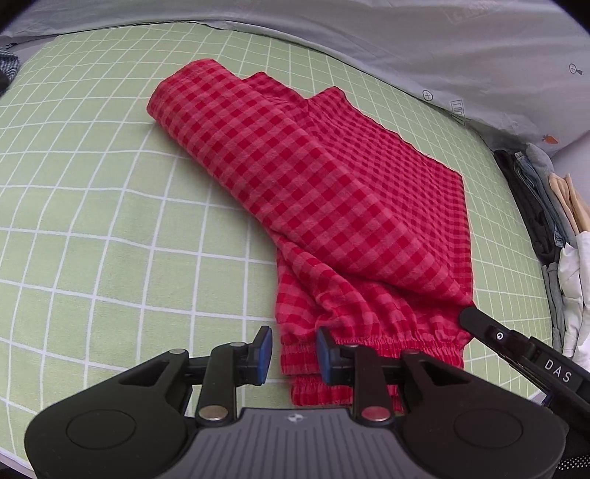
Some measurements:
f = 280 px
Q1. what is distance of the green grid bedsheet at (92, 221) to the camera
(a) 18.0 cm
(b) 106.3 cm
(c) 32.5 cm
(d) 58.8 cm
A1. (a) 18.0 cm

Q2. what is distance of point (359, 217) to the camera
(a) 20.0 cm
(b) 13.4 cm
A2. (a) 20.0 cm

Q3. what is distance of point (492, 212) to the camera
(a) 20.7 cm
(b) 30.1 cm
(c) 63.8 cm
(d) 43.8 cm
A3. (d) 43.8 cm

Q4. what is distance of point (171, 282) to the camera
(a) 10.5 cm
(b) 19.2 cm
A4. (b) 19.2 cm

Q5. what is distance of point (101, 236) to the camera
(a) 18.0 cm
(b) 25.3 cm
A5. (a) 18.0 cm

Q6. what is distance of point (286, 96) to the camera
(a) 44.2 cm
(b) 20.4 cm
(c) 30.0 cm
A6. (c) 30.0 cm

